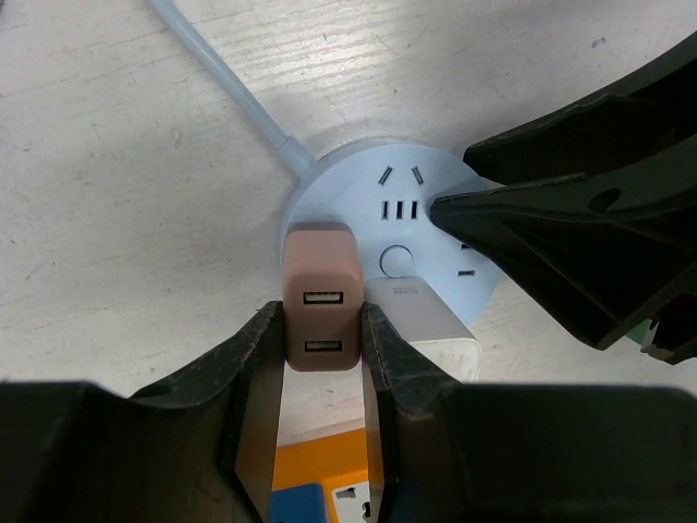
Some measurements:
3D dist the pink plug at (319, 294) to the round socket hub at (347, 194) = 5.5 cm
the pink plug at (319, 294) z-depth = 13.7 cm
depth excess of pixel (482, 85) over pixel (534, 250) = 4.8 cm
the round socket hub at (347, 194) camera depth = 17.5 cm
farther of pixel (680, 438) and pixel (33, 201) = pixel (33, 201)
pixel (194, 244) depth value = 20.2 cm
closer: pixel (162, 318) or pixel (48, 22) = pixel (48, 22)
